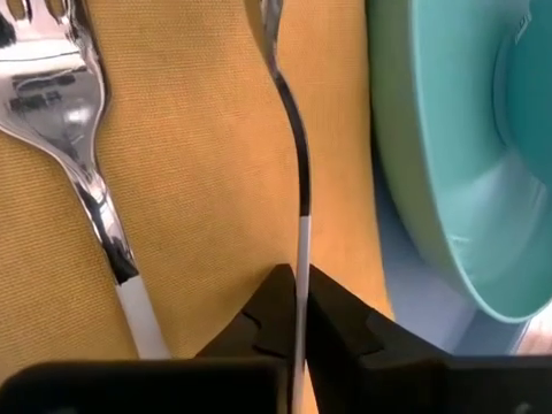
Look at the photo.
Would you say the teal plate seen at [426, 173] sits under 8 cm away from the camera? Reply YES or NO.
NO
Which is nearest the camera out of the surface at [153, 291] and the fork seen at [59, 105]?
fork seen at [59, 105]
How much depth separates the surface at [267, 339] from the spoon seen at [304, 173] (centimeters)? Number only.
4.9
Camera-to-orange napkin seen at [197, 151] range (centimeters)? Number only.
9.2
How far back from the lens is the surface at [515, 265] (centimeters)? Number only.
20.8
